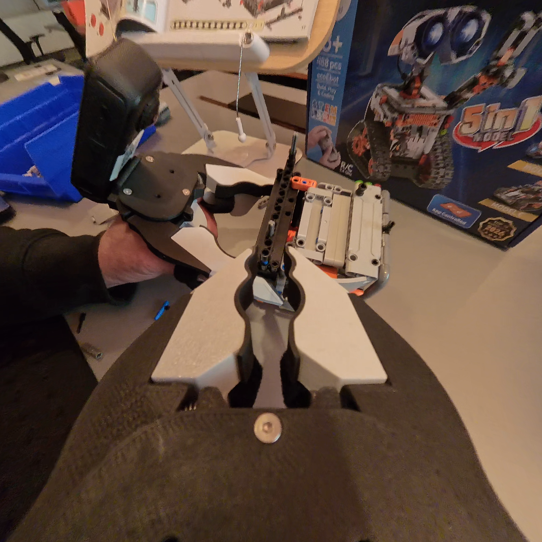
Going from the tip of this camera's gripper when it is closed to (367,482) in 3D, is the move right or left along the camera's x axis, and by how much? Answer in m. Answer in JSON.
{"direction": "right", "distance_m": 0.017}

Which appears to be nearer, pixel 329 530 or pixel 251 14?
pixel 329 530

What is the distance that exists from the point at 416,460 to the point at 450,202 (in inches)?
12.77

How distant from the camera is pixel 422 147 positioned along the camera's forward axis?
0.874 ft

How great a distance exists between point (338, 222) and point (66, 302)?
28.1 cm

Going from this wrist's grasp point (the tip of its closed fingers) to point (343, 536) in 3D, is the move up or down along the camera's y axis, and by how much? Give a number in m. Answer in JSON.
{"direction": "down", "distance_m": 0.058}

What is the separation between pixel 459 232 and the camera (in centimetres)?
28.9

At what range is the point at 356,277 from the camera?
0.169 metres

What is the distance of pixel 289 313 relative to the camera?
0.250 metres

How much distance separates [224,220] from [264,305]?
0.510 ft

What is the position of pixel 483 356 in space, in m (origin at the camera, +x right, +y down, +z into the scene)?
(0.193, 0.078, 0.207)

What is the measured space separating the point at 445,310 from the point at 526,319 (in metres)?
0.071

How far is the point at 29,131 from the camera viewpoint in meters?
0.465

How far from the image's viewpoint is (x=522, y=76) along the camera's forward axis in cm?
18.5

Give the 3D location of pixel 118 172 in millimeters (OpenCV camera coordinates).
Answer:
(-115, -74, 171)

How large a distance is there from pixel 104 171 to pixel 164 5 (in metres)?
0.271

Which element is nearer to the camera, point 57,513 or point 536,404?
point 57,513

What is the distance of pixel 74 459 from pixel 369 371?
72mm

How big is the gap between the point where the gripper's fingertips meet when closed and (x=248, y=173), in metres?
0.118

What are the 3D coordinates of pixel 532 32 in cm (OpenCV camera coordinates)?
(19.6, -17.9, 17.1)

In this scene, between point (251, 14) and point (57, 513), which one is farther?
point (251, 14)

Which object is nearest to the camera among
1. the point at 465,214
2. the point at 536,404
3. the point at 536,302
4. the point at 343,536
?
the point at 343,536

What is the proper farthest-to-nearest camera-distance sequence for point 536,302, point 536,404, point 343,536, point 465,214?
point 465,214 > point 536,302 > point 536,404 > point 343,536

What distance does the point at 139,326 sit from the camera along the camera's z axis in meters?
0.257

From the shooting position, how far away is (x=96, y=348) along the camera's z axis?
247 millimetres

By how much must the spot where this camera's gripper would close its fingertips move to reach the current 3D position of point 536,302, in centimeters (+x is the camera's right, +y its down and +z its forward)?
(26.8, 4.7, 7.8)

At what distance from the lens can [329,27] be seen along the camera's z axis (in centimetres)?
22.5
